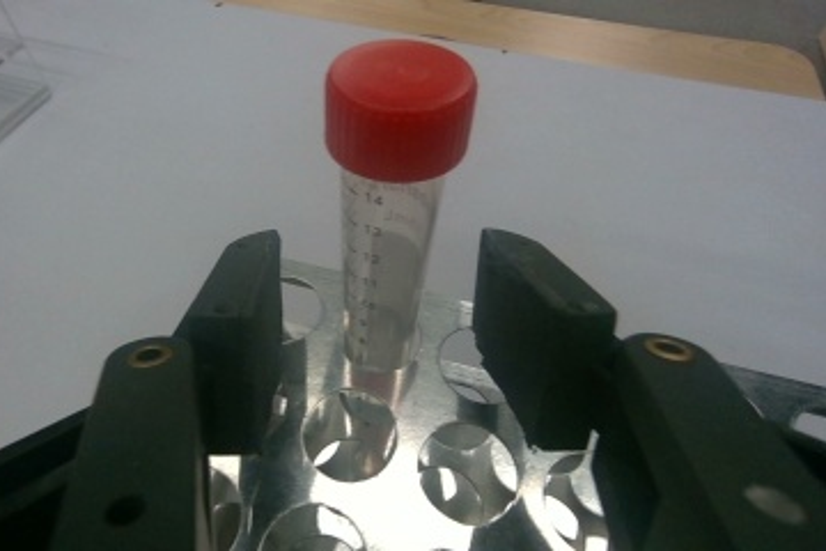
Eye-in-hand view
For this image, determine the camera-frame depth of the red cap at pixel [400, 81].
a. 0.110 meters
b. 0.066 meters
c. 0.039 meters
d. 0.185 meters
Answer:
b
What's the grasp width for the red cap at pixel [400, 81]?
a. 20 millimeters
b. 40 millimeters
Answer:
a
